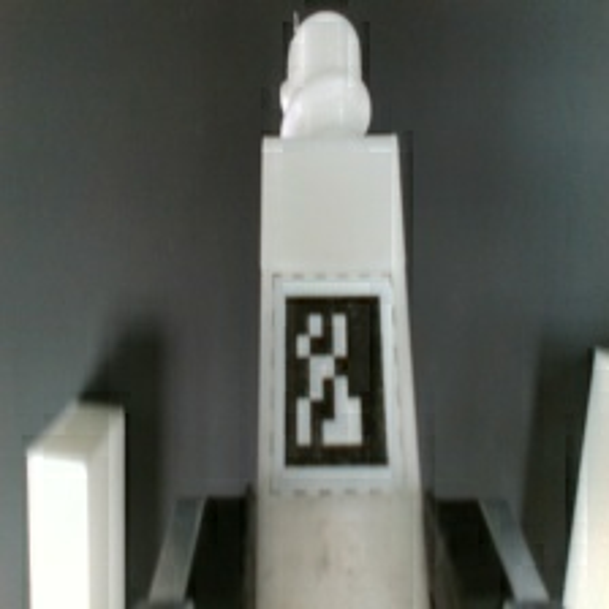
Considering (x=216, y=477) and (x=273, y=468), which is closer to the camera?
(x=273, y=468)

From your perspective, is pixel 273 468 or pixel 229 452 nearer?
pixel 273 468

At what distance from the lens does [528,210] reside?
0.540 feet

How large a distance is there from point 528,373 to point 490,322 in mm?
20

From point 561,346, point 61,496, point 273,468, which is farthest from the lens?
point 561,346

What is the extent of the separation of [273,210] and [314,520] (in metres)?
0.035

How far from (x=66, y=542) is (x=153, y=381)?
4.3 centimetres

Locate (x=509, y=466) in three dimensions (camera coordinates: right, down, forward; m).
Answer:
(0.082, 0.038, 0.176)

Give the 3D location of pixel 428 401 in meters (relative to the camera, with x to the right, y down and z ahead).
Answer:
(0.048, 0.023, 0.173)

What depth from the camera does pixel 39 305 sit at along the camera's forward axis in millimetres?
169

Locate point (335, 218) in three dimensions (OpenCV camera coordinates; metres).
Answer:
(0.005, -0.009, 0.085)

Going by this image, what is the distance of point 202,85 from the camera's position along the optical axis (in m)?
0.160

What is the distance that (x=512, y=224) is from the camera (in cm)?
16.5

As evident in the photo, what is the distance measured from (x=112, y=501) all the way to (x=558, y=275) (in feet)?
0.591

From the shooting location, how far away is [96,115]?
0.161 m

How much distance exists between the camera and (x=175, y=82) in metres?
0.160

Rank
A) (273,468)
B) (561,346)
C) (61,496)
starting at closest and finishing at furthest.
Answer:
(273,468) < (61,496) < (561,346)

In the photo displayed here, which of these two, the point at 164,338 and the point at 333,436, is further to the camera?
the point at 164,338

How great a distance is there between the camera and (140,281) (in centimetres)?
16.8

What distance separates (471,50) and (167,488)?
0.153 meters

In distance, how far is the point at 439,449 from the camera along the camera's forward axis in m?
0.175

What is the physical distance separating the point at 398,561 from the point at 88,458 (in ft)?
0.381

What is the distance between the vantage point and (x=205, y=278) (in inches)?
6.61
